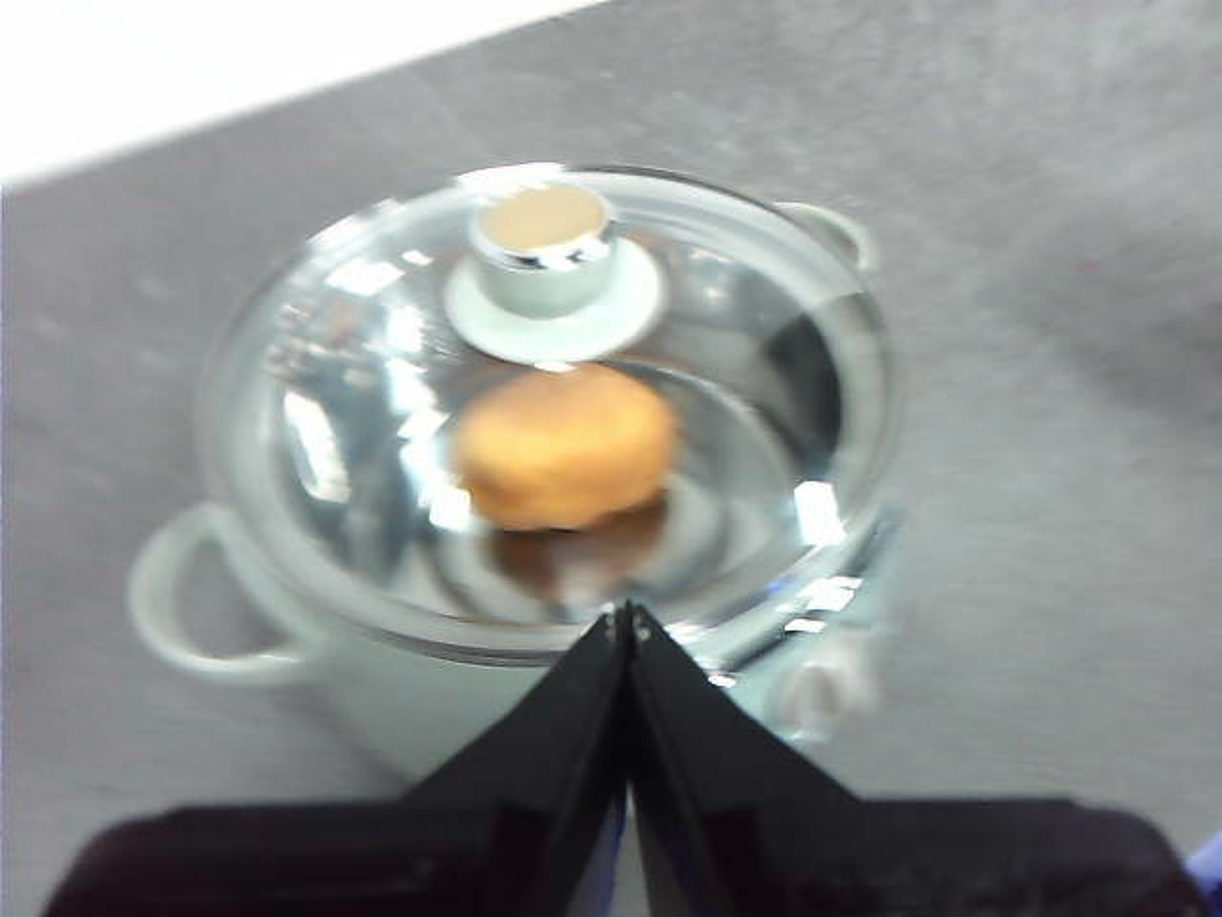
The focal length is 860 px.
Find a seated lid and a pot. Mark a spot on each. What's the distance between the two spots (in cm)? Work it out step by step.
Seated lid: at (556, 402), depth ≈ 33.3 cm
Pot: at (365, 660), depth ≈ 25.5 cm
Difference across the image ≈ 9.5 cm
Depth difference = 33.3 − 25.5 = 7.8 cm
Distance = √(difference across the image² + depth difference²) = √(9.5² + 7.8²) = 12.3 cm
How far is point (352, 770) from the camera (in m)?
0.356
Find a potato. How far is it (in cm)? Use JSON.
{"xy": [568, 446], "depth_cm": 32.5}
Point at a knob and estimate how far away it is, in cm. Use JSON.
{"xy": [548, 251], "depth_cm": 25.5}
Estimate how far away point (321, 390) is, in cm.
33.3
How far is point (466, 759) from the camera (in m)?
0.086
